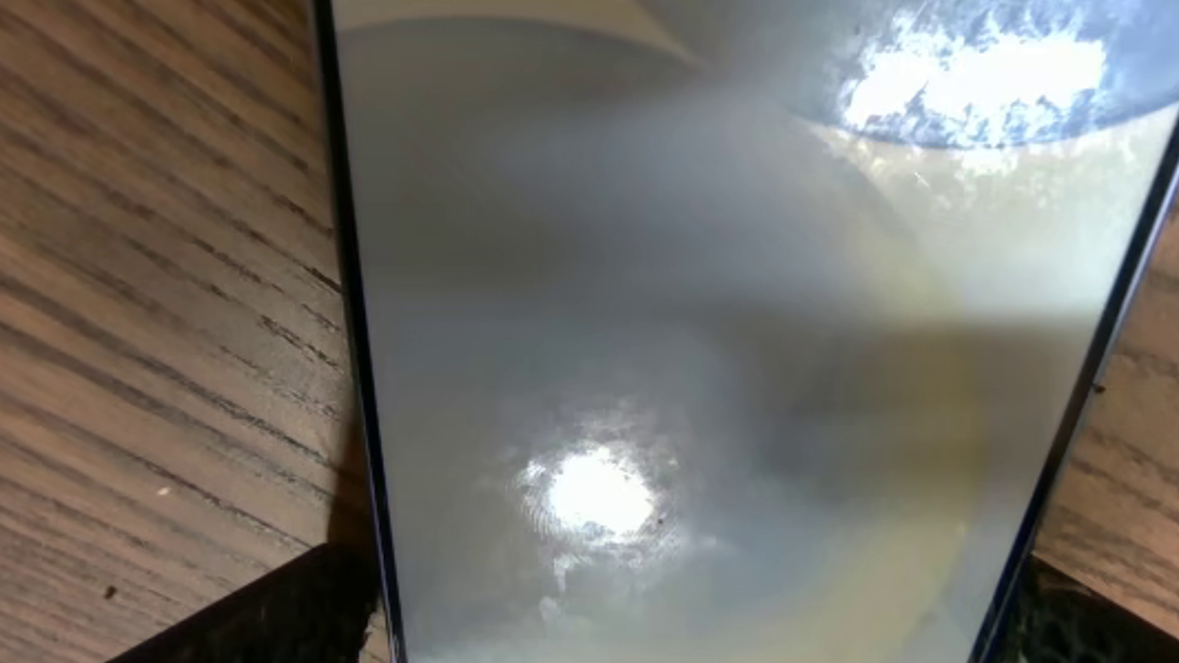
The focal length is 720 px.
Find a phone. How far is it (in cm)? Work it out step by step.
Pixel: (725, 331)
Opposite edges: (355, 328), (1115, 328)
Span in pixels = 1115 - 355 = 760 px
Physical span ≈ 8.4 cm
Depth = focal length * physical span / span in pixels = 720 * 8.4 / 760 = 8.0 cm
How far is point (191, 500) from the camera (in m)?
0.090
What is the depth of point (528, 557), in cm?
9.2
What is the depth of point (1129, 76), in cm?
6.8
